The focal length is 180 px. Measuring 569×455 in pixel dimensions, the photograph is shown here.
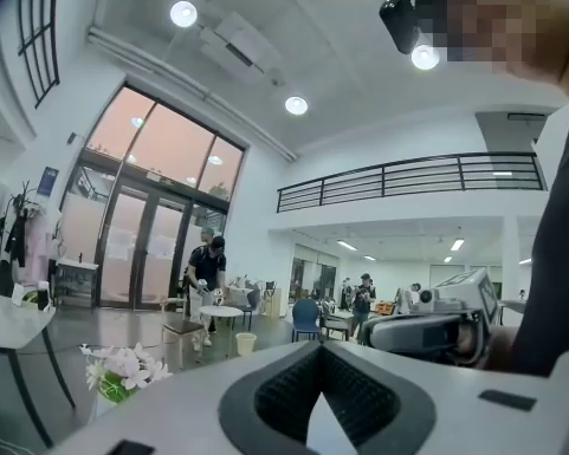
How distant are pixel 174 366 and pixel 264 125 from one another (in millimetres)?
5447

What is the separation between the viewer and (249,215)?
4.759 metres

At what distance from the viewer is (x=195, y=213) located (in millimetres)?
4103

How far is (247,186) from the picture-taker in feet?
15.774

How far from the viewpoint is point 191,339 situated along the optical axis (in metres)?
2.250

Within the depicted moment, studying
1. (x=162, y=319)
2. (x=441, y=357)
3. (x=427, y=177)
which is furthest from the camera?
(x=427, y=177)

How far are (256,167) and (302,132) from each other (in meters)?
1.600

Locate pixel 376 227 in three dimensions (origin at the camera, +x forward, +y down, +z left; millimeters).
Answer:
(3495, -36, -1944)

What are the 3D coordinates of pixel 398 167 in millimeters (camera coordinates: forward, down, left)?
(3201, -1323, -2275)

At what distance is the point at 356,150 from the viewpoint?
4.098 meters

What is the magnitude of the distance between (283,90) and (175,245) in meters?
4.201

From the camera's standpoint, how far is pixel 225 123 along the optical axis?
4.367 m

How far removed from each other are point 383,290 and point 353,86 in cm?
559.1

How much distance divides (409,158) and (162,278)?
223.43 inches

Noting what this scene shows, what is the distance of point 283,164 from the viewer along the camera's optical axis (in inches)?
226.05

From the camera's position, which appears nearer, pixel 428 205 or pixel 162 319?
pixel 162 319

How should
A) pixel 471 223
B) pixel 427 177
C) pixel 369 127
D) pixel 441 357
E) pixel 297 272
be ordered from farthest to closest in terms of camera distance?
pixel 297 272 → pixel 369 127 → pixel 427 177 → pixel 471 223 → pixel 441 357

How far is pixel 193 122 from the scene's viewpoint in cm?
412.7

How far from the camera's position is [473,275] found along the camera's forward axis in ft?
0.486

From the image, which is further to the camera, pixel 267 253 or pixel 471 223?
pixel 267 253

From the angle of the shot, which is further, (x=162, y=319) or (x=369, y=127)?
(x=369, y=127)

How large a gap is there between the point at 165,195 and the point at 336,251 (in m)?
4.841

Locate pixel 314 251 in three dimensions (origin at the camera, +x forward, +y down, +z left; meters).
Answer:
(5.990, 0.798, -0.993)
